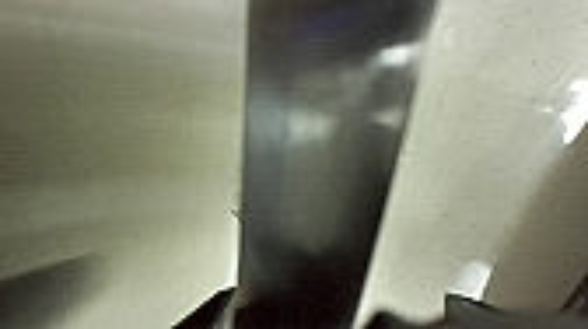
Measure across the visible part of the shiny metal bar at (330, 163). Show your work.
True span ≈ 4.0 cm
Edge pixels: (246, 160), (393, 166)
Apparent span = √((393 − 246)² + (166 − 160)²) = 147 px
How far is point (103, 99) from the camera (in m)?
0.22
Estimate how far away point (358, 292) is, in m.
0.10
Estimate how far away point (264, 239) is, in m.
0.10
